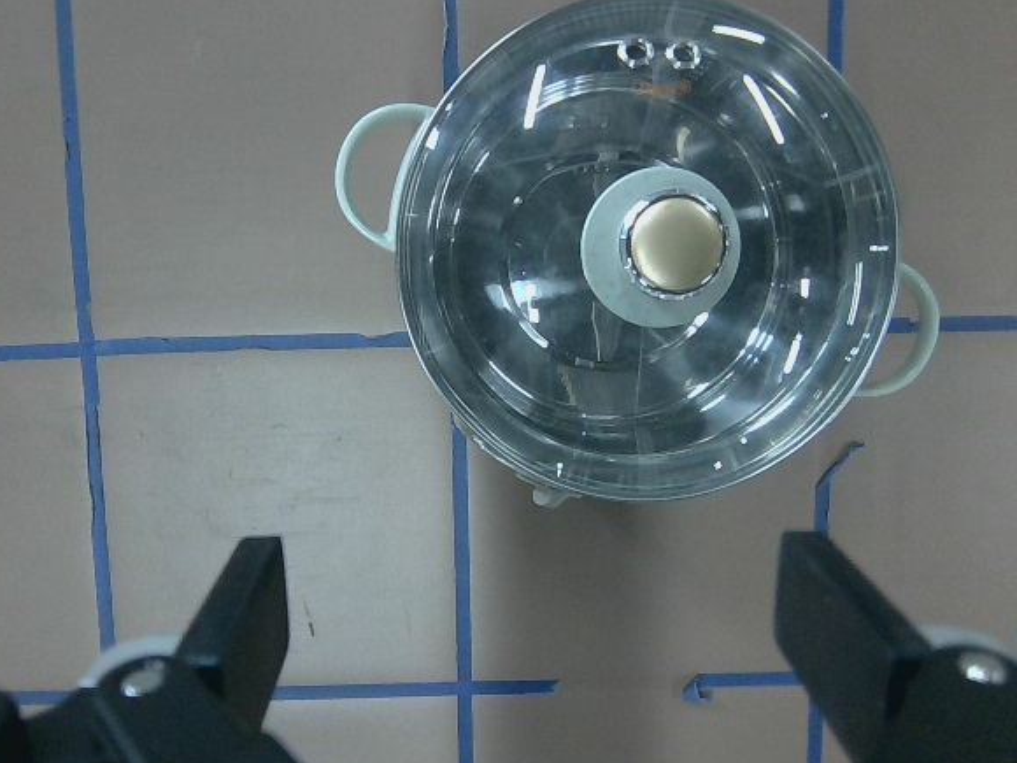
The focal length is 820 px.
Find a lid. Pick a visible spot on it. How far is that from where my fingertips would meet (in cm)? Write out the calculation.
Where the fingertips would meet: at (529, 557), depth ≈ 15.9 cm
Lid: at (509, 292), depth ≈ 45.8 cm
Ahead = object depth − fingertip depth = 45.8 − 15.9 = 29.9 cm
Right of the fingertips ≈ 1.0 cm
Down from the fingertips ≈ -7.6 cm
Distance = √(ahead² + right² + down²) = √(29.9² + 1.0² + (-7.6)²) = 30.9 cm
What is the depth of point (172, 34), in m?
0.51
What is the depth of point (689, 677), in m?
0.55
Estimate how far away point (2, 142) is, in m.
0.51
